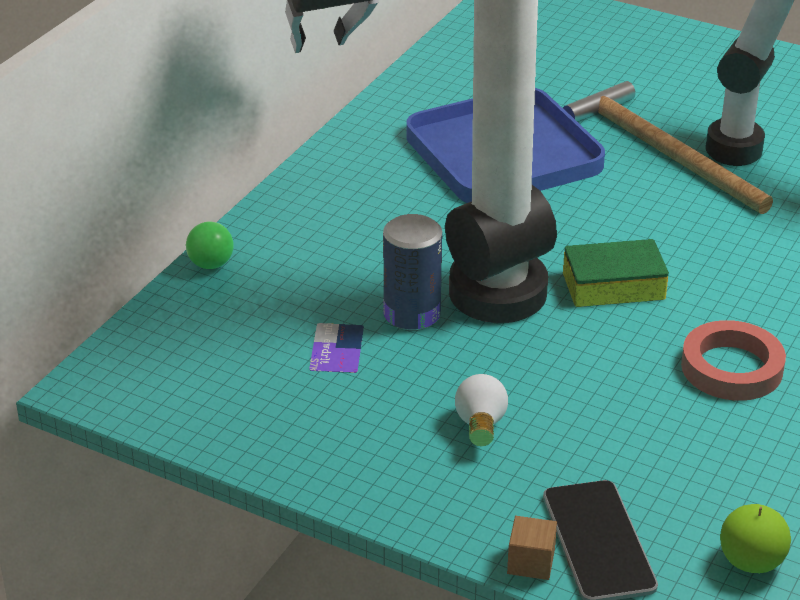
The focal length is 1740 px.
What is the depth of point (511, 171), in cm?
190.9
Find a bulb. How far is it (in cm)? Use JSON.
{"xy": [481, 406], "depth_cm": 182.0}
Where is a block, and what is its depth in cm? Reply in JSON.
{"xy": [531, 547], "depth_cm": 166.1}
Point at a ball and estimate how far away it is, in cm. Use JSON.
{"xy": [209, 245], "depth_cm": 205.1}
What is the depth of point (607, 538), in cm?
171.7
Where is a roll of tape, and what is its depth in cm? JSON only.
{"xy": [730, 380], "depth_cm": 188.7}
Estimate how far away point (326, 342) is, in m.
1.975
